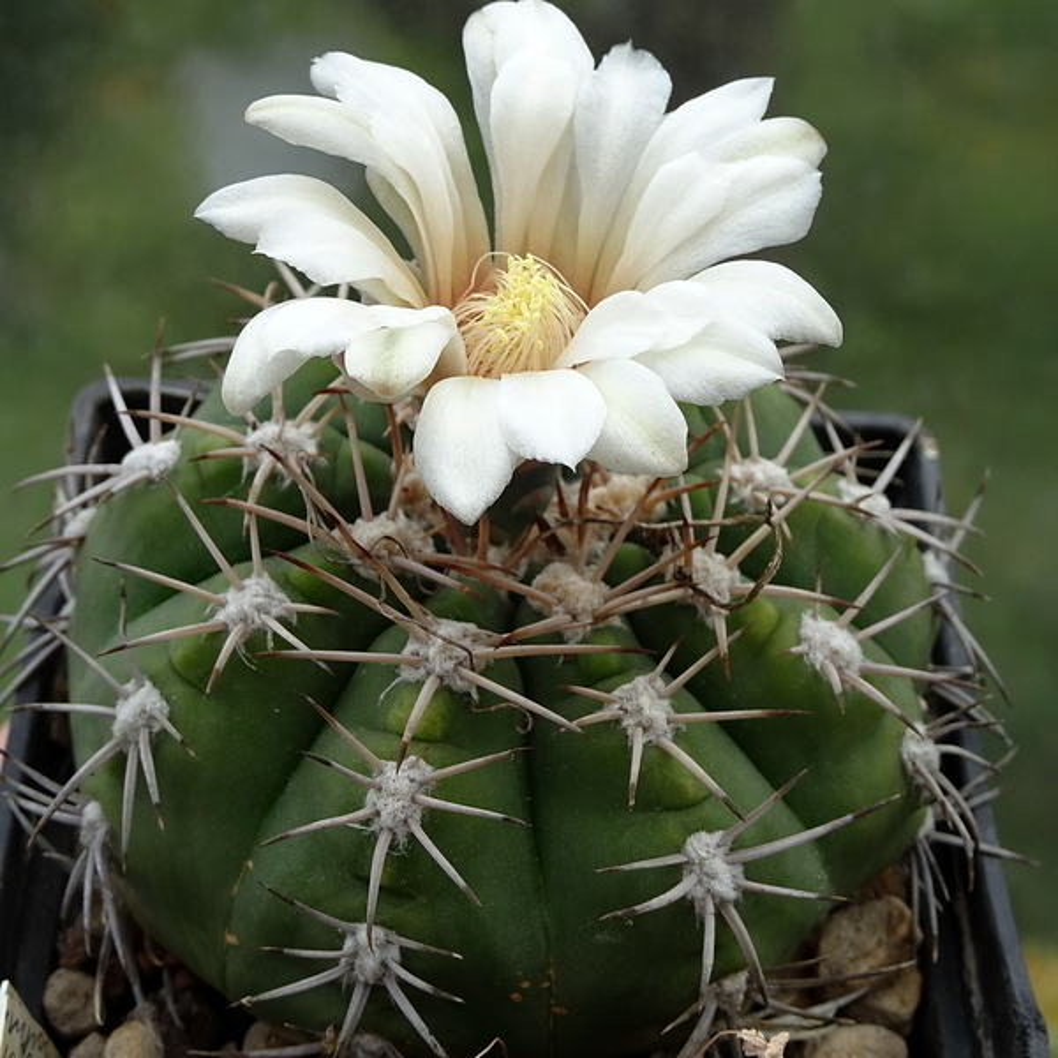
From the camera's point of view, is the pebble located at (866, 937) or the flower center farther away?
pebble
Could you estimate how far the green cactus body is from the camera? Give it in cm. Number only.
16.5
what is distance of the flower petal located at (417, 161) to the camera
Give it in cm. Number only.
16.1
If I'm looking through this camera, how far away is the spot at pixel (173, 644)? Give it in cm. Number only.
16.8
